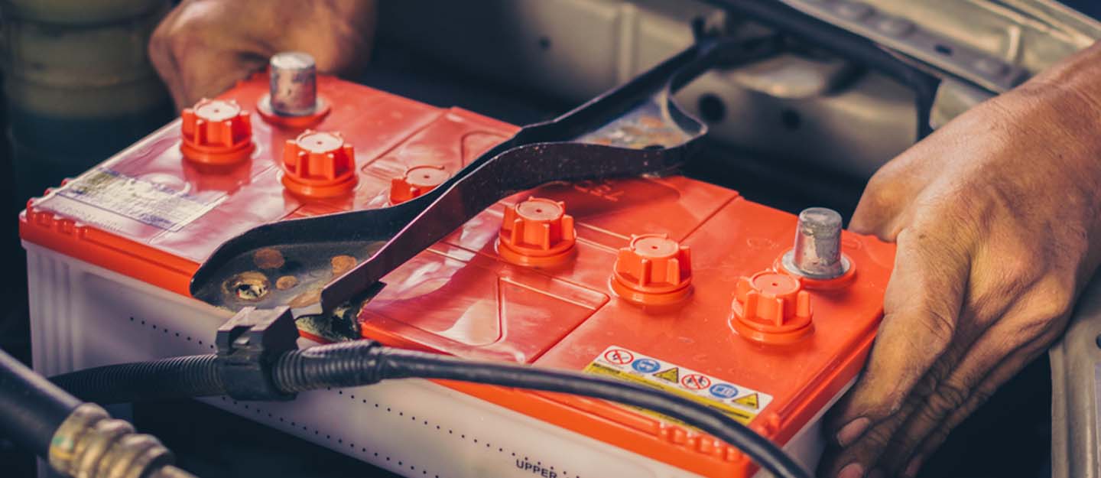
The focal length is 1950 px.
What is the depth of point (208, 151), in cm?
83.4
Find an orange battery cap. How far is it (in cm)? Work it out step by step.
Position in the image: (653, 270)
Edge pixels: (612, 277), (690, 265)
Span in pixels = √((690 - 612)² + (277 - 265)²) = 79 px
Actual span ≈ 3.1 cm
Distance from the camera = focal length · actual span / span in pixels = 1950 · 3.1 / 79 = 76.5 cm
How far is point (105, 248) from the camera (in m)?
0.775
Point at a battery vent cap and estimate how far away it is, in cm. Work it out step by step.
Position in the image: (772, 308)
Edge pixels: (735, 300), (810, 317)
Span in pixels = √((810 - 735)² + (317 - 300)²) = 77 px
Actual span ≈ 2.9 cm
Distance from the camera = focal length · actual span / span in pixels = 1950 · 2.9 / 77 = 73.4 cm
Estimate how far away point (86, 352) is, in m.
0.804
